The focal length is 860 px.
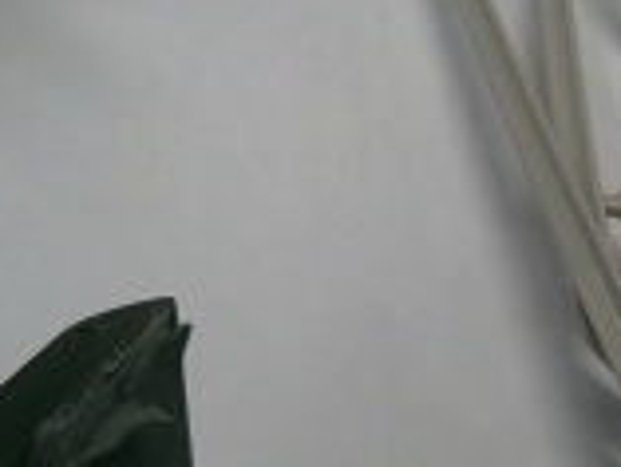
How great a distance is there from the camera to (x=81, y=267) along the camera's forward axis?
0.795ft

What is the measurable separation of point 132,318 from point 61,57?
22.7 centimetres

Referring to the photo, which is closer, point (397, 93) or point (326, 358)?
point (326, 358)

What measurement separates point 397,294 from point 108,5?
6.32 inches

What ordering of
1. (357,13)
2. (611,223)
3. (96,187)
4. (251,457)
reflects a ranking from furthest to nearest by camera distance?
(357,13)
(96,187)
(611,223)
(251,457)

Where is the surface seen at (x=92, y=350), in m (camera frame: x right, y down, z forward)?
(-0.020, 0.011, 0.086)

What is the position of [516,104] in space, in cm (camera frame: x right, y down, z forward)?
(6.1, -3.8, 25.0)

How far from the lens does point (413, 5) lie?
29.4cm

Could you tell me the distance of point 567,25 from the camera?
0.882 feet

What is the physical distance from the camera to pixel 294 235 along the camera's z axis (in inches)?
9.36

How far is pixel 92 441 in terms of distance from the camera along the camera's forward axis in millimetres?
78

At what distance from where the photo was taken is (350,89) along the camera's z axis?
27.2 centimetres

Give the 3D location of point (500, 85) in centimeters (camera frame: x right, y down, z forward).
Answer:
(5.8, -4.5, 26.1)

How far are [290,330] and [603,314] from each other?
0.259 ft

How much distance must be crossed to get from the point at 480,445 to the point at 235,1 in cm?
18.4

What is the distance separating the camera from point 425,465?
189 mm

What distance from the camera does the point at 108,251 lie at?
0.801ft

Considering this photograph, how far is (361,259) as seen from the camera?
229mm

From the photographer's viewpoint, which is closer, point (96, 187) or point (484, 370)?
point (484, 370)

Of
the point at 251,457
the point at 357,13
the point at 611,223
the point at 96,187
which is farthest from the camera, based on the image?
the point at 357,13

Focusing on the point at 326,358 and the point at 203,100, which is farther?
the point at 203,100

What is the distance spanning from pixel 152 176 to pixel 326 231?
5.7 cm

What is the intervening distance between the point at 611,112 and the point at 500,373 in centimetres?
9.6
